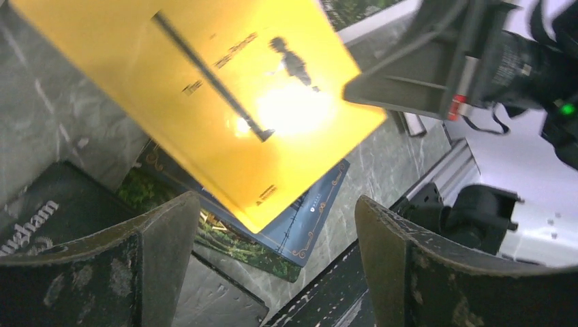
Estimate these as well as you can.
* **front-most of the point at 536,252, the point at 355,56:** the point at 536,252
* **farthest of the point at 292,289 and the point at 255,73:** the point at 292,289
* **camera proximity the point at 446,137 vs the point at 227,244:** the point at 227,244
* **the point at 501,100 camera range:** 25.6 centimeters
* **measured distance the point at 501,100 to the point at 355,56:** 26.8 centimeters
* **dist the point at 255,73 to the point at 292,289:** 26.2 centimeters
